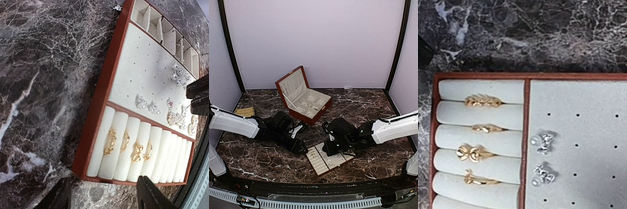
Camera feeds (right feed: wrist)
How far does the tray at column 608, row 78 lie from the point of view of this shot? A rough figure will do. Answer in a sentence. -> The tray at column 608, row 78 lies at roughly 12 centimeters from the camera.
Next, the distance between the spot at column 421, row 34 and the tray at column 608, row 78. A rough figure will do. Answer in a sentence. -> Measured in 3D, the distance from the spot at column 421, row 34 to the tray at column 608, row 78 is 14 centimeters.
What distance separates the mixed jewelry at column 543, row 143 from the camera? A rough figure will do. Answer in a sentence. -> Relative to the camera, the mixed jewelry at column 543, row 143 sits at a depth of 13 centimeters.
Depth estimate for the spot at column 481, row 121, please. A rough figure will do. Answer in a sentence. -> Relative to the camera, the spot at column 481, row 121 sits at a depth of 15 centimeters.
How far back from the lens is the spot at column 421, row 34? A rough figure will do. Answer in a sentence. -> The scene depth at the spot at column 421, row 34 is 20 centimeters.
